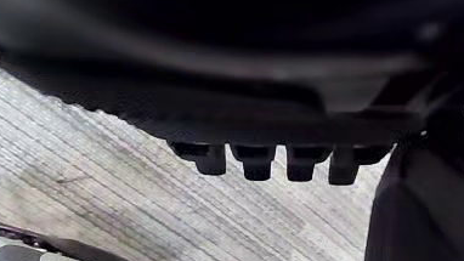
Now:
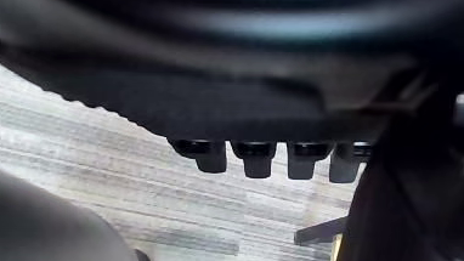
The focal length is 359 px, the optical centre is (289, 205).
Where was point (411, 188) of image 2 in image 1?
on the gripper
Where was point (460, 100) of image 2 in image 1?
moved
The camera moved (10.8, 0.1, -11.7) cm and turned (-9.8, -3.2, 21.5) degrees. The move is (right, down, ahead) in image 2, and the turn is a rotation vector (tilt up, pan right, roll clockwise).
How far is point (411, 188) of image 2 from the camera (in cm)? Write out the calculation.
Match in image 1: it moves with the camera, so can't triangulate
Estimated depth ≈ 4.7 cm
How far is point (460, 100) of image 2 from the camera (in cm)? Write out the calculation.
Match in image 1: it moved, so can't triangulate
Estimated depth ≈ 4.7 cm
